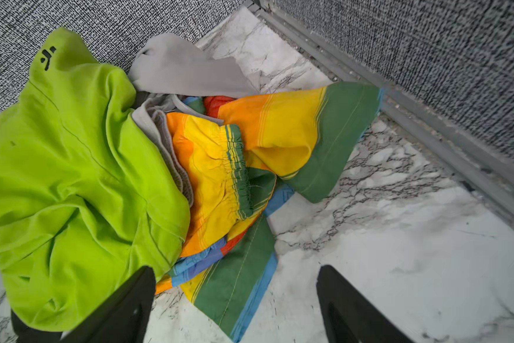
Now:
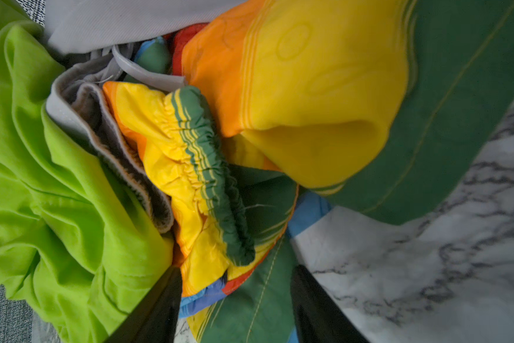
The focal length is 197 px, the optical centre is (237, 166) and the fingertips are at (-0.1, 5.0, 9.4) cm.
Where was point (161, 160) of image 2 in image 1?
[205, 158]
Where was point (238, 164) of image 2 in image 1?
[248, 166]
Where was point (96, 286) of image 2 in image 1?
[141, 233]
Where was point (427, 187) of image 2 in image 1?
[326, 182]
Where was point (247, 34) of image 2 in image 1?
[261, 110]
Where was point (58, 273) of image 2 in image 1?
[96, 231]
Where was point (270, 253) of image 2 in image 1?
[255, 222]
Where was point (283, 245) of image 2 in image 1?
[262, 220]
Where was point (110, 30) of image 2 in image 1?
[175, 86]
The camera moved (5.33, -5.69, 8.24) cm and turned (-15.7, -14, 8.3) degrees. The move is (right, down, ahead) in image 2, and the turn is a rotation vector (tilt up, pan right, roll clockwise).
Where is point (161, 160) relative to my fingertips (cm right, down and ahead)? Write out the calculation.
Same point in image 1: (205, 158)
Lens distortion: small
Without the rotation = (205, 158) rotated by (15.7, 14, -8.3) degrees = (248, 104)
Parallax in x = 248 - 161 = 87 px
Pixels from centre = 248 - 237 = 11 px
Depth = (focal length × move right - pixels from centre × move ahead) / parallax = (197 × 5.33 - 11 × 8.24) / 87 = (1050.01 - 90.64) / 87 = 959.37 / 87 = 11.0 cm
Right of the camera = (x - centre x) × depth / focal length = (161 - 237) × 11.0 / 197 = -4.2 cm
Down from the camera = (y - centre y) × depth / focal length = (160 - 166) × 11.0 / 197 = -0.3 cm
From the fingertips = (right, down, depth) - fingertips = (-4.2, -0.3, 11.0) - (-0.1, 5.0, 9.4) = (-4.1, -5.3, 1.6) cm
Between the fingers? no
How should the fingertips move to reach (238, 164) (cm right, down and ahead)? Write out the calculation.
Same point in image 1: (248, 166)
Lens distortion: small
Without the rotation = (248, 166) rotated by (15.7, 14, -8.3) degrees = (295, 104)
Parallax in y = 104 - 164 = -60 px
Pixels from centre = 104 - 166 = -62 px
Depth = (focal length × move down - pixels from centre × move ahead) / parallax = (197 × (-5.69) - (-62) × 8.24) / (-60) = (-1120.93 - (-510.88)) / (-60) = -610.05 / (-60) = 10.2 cm
Right of the camera = (x - centre x) × depth / focal length = (238 - 237) × 10.2 / 197 = 0.1 cm
Down from the camera = (y - centre y) × depth / focal length = (164 - 166) × 10.2 / 197 = -0.1 cm
From the fingertips = (right, down, depth) - fingertips = (0.1, -0.1, 10.2) - (-0.1, 5.0, 9.4) = (0.2, -5.1, 0.8) cm
Between the fingers? no
